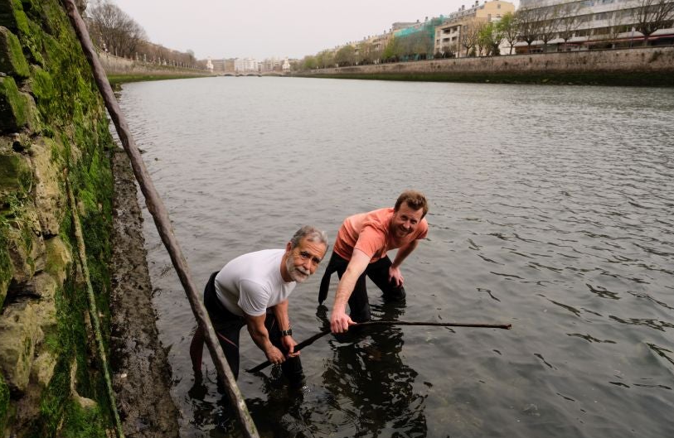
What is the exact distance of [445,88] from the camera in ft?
188

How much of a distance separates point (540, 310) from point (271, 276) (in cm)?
442

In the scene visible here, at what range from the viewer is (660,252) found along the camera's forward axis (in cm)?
827

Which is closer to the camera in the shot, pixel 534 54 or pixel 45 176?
pixel 45 176

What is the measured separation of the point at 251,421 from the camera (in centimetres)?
297

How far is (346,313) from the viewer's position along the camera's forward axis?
6386mm

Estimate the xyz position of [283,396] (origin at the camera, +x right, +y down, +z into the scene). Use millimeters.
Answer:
(-566, 1859, 4671)

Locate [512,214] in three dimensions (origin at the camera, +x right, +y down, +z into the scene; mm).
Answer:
(4069, -97, 10379)

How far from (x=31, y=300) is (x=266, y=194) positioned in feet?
31.2

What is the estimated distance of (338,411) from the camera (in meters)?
4.50

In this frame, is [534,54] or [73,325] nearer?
[73,325]

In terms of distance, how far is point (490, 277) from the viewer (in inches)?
290

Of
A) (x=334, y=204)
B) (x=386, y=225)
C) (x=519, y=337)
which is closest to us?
(x=386, y=225)

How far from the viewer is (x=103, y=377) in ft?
11.3

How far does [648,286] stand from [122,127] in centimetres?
766

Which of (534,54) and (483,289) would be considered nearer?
(483,289)

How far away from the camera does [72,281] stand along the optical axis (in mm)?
3125

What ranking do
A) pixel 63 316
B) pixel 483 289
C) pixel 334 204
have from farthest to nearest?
pixel 334 204 → pixel 483 289 → pixel 63 316

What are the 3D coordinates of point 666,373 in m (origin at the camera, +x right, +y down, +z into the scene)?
(3.69, 1.73, 5.06)

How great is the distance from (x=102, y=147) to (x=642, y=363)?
10.8m

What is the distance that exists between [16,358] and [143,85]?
231 feet

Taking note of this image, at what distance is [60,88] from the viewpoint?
5.32 m

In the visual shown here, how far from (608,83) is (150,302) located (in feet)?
190
